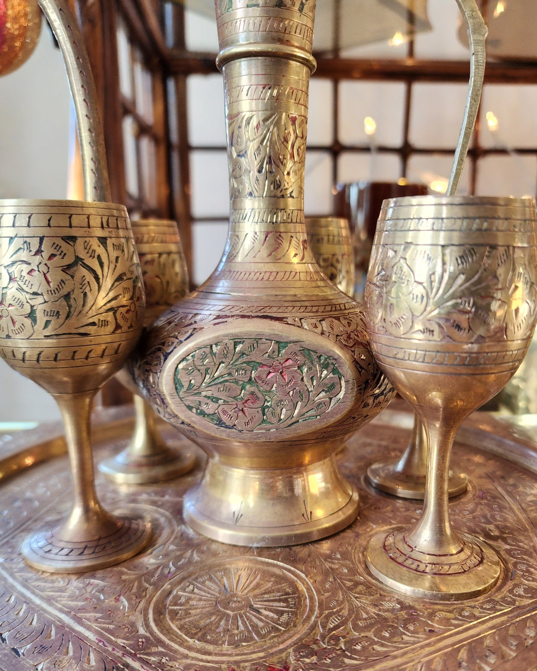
Estimate the camera's range to the brass goblet at (159, 298).
(1) 48.7 centimeters
(2) 31.5 centimeters
Answer:
2
I need the length of the brass goblet at (159, 298).
(1) 4.2 centimeters
(2) 6.9 centimeters
(3) 11.2 centimeters
Answer:
3
